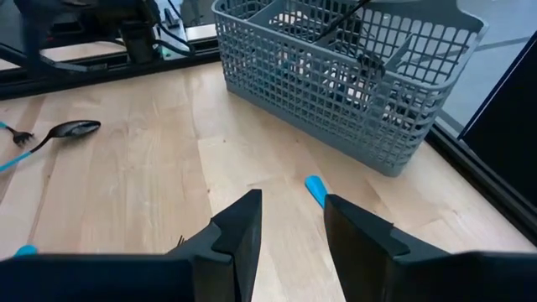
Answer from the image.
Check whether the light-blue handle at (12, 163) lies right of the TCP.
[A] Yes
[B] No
B

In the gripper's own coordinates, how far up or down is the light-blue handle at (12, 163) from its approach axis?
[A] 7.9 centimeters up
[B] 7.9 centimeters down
B

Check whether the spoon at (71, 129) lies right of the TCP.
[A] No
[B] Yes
A

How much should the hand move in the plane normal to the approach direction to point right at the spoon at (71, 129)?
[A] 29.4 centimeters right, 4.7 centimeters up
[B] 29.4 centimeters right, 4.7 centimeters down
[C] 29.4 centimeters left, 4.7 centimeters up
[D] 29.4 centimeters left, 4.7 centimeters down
D

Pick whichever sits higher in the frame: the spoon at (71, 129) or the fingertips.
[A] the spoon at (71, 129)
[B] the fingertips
A

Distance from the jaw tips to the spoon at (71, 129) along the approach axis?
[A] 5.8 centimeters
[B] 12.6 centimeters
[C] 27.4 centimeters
C

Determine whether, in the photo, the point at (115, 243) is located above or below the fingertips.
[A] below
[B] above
A

